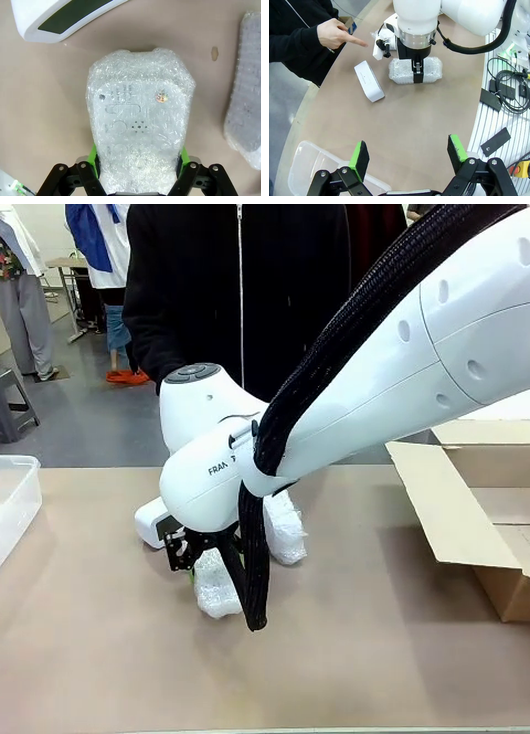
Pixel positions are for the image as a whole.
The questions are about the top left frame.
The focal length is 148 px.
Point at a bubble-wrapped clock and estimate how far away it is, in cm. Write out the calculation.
Location: (138, 123)
Opposite edges: (90, 121), (187, 122)
Apparent span = √((187 − 90)² + (122 − 121)²) = 97 px
Real span ≈ 7.1 cm
Distance = focal length × real span / apparent span = 148 × 7.1 / 97 = 10.8 cm
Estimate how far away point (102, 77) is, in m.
0.097
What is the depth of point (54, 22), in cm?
9.3
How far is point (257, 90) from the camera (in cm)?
10.1
